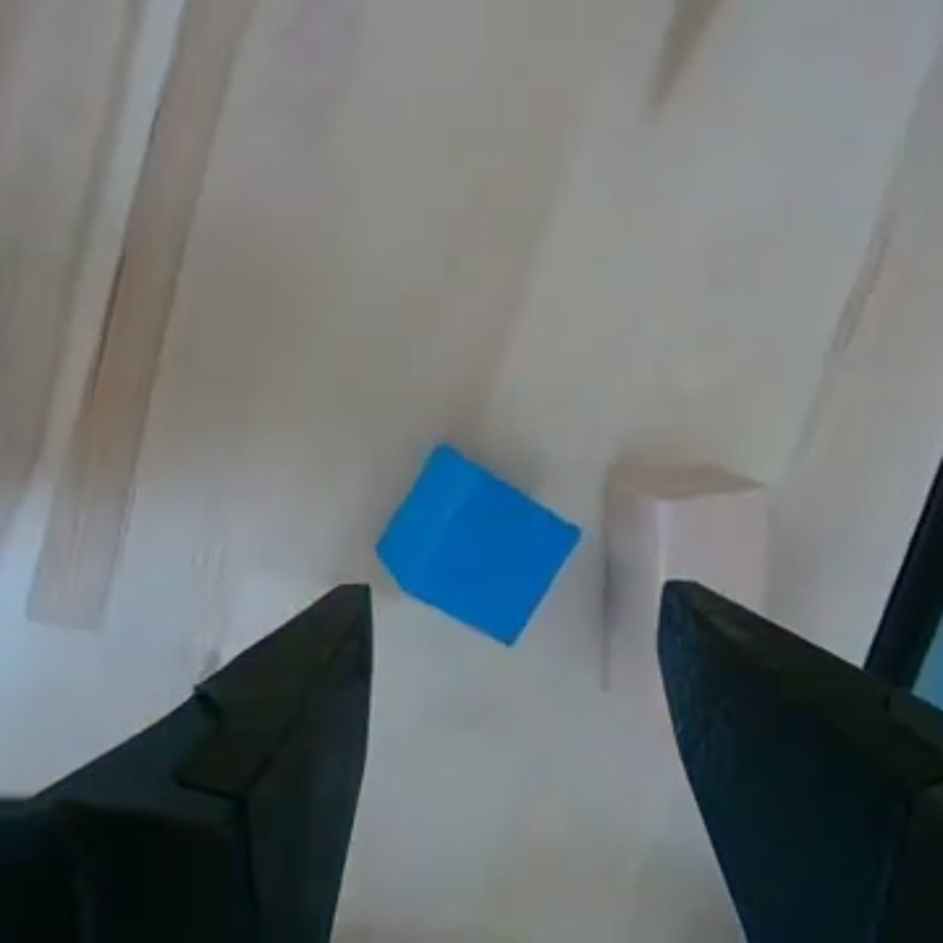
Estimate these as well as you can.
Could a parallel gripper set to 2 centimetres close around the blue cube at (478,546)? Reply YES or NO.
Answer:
NO.
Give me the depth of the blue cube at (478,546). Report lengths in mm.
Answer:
About 176 millimetres.
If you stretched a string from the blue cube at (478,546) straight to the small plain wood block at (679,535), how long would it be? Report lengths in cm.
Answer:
About 6.4 centimetres.
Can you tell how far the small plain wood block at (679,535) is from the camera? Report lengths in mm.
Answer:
About 214 millimetres.
